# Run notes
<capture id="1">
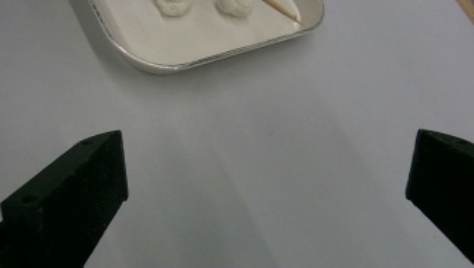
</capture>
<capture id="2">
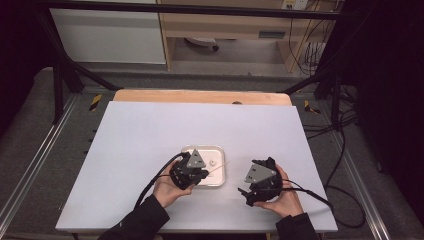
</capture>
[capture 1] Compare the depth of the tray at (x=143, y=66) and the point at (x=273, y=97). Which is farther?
Looks like the point at (x=273, y=97).
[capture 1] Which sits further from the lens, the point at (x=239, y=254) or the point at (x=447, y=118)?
My answer is the point at (x=447, y=118).
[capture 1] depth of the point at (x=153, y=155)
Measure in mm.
It's roughly 149 millimeters from the lens.
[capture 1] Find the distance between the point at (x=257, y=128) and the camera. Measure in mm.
Approximately 178 millimeters.
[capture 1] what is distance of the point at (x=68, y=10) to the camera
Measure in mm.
Roughly 158 millimeters.
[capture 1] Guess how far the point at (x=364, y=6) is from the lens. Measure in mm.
Somewhere near 264 millimeters.
